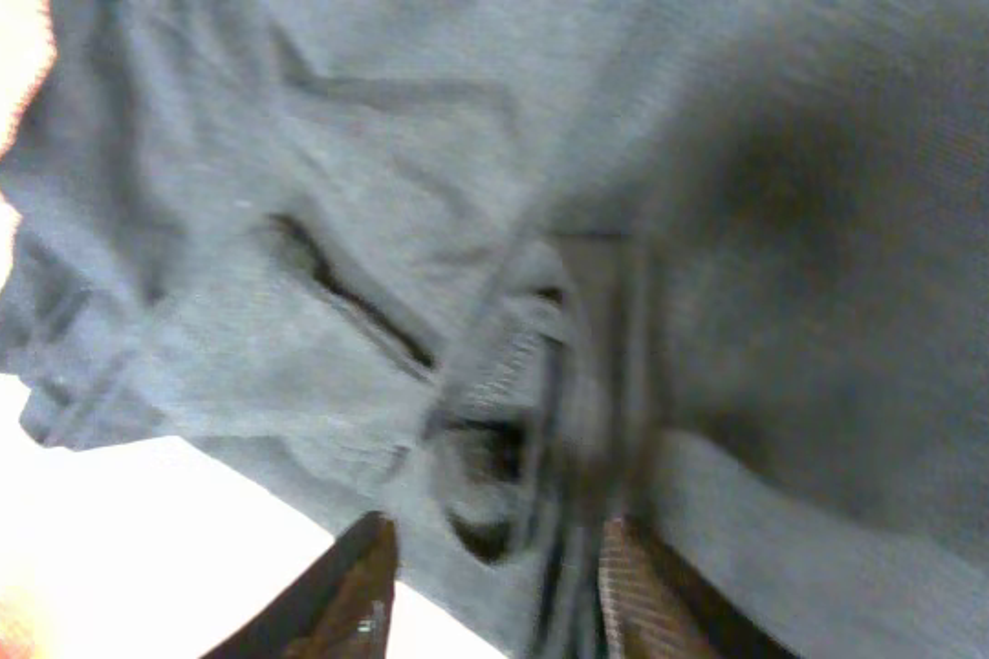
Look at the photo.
Up-down offset from the TCP line to the dark fabric at 530,264, per the wrist camera? (in inches) Round it. Answer in JSON. Positive means up.
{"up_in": 1}
Estimate how much forward motion is left before the fingertips draw level with the dark fabric at 530,264. (in inches) Round it. Answer in JSON.
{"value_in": 3}
